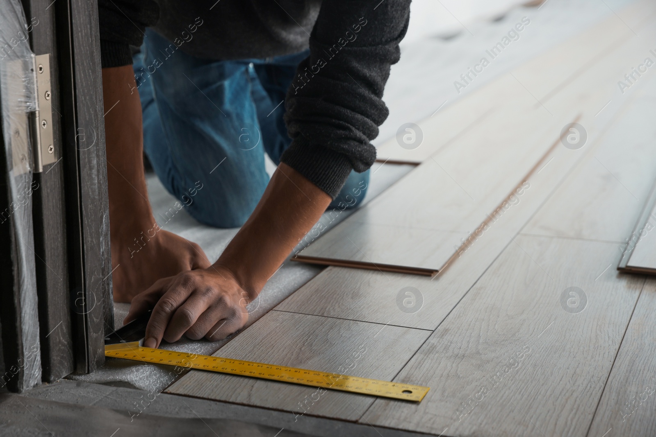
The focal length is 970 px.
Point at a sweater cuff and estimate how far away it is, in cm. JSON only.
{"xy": [318, 165], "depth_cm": 103.3}
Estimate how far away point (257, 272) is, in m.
1.045
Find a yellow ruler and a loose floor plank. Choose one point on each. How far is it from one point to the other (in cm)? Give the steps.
Yellow ruler: pixel (273, 373), depth: about 93.4 cm
Loose floor plank: pixel (441, 197), depth: about 145.2 cm
Offset across the image: about 28.7 cm
Depth offset = 145.2 - 93.4 = 51.8 cm
Total distance = sqrt(offset across the image^2 + depth offset^2) = sqrt(28.7^2 + 51.8^2) = 59.2 cm
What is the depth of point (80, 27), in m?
0.886
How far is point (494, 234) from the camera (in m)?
1.304
